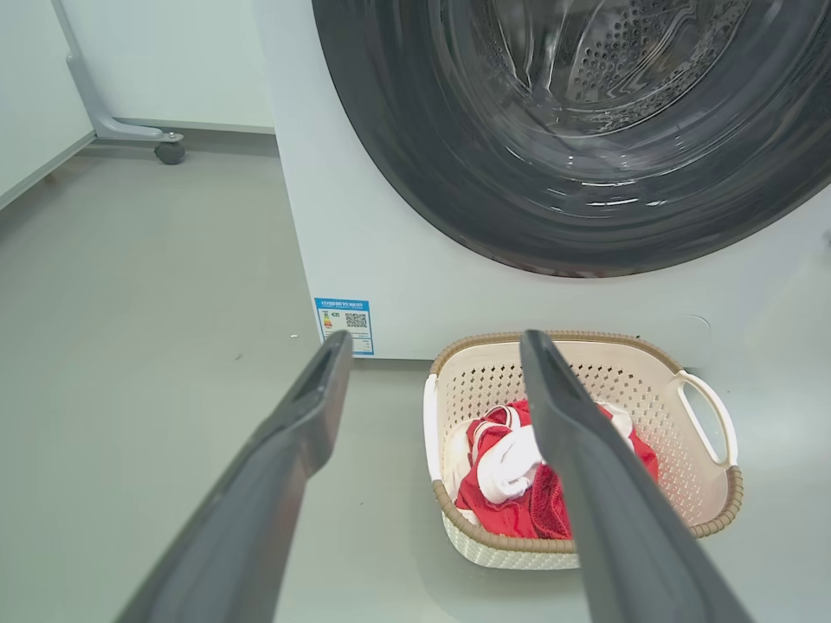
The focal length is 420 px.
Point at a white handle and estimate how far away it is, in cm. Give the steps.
Pixel: (685, 375)
Edges: (685, 370), (735, 465)
Span in pixels = sqrt((735 - 685)^2 + (465 - 370)^2) = 107 px
True span: about 10.8 cm
Depth = focal length * true span / span in pixels = 420 * 10.8 / 107 = 42.4 cm
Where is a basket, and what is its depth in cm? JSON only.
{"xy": [630, 377], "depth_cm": 52.4}
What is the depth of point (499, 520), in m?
0.442
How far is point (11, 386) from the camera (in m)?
0.604
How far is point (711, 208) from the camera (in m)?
0.425
